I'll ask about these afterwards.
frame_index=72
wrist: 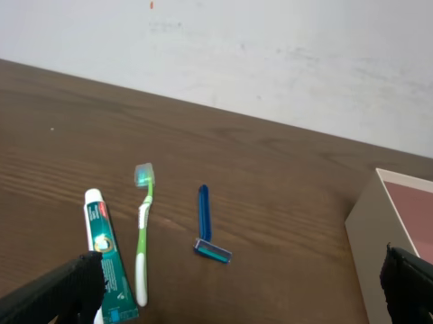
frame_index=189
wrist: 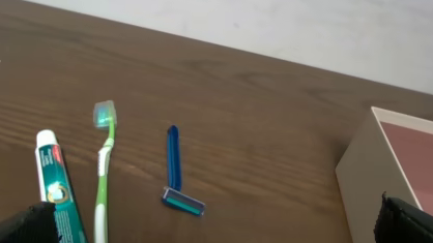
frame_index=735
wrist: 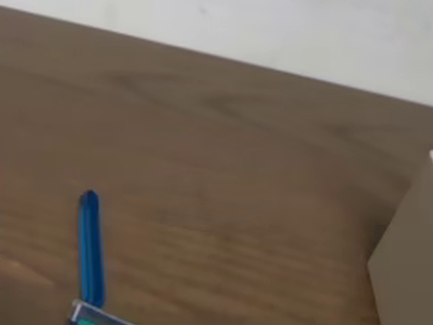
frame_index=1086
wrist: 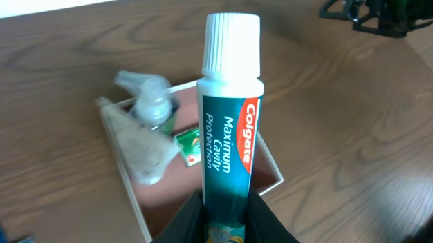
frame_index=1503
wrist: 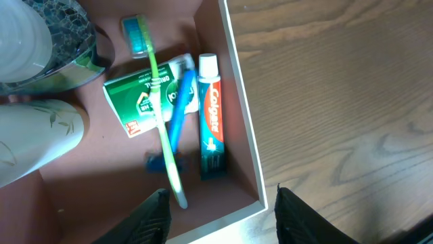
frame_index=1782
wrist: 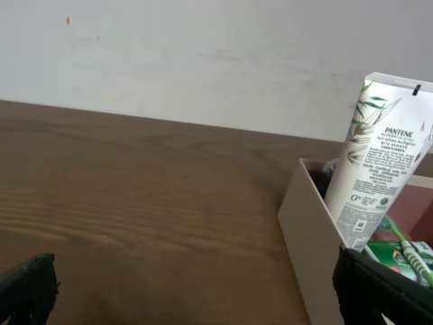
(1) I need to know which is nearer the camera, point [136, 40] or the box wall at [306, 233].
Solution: the box wall at [306, 233]
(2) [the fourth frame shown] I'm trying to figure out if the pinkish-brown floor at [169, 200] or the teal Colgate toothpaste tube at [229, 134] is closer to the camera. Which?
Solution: the teal Colgate toothpaste tube
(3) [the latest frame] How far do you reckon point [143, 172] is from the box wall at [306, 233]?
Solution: ~24.5cm
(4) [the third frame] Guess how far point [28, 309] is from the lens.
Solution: ~30.0cm
